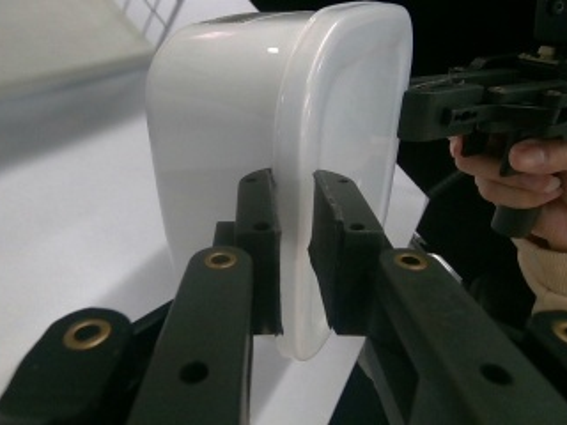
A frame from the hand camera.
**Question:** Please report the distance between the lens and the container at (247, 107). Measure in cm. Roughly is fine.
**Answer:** 13 cm

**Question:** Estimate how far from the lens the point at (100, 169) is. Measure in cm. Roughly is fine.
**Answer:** 25 cm

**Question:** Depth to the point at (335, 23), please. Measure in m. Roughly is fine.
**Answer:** 0.12 m

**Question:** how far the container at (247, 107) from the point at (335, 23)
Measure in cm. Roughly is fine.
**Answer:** 4 cm

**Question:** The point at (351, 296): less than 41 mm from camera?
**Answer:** no

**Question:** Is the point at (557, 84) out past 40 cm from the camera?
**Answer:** no

